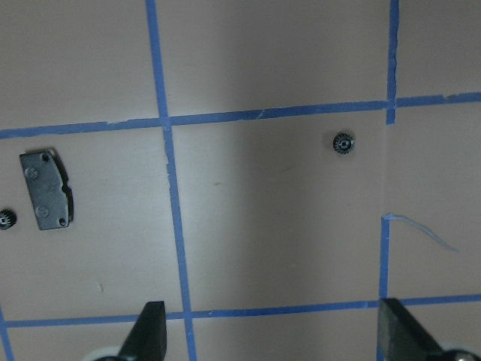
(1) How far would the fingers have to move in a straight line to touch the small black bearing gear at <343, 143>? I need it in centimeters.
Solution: 25
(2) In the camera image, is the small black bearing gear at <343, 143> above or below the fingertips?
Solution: above
